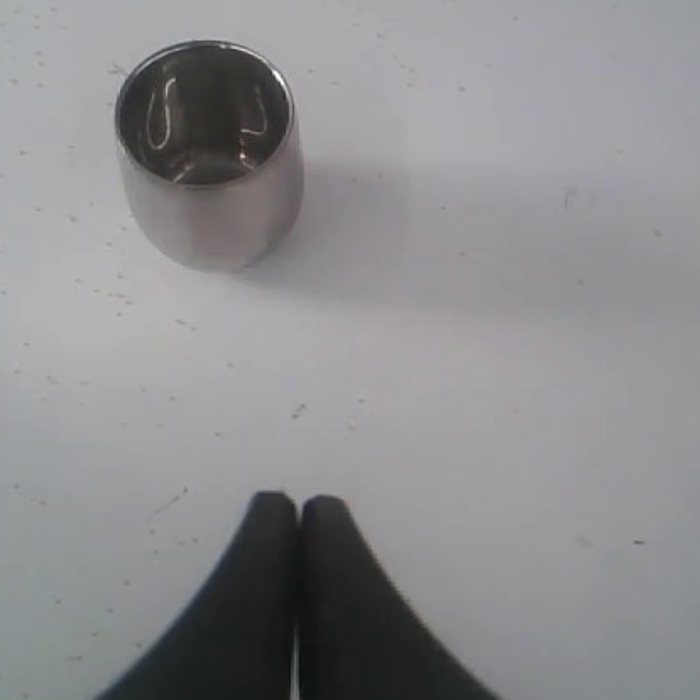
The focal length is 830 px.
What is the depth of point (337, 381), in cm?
34.9
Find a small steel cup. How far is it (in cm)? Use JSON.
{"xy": [208, 141], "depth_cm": 36.1}
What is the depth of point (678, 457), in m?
0.33
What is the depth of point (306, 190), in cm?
38.8
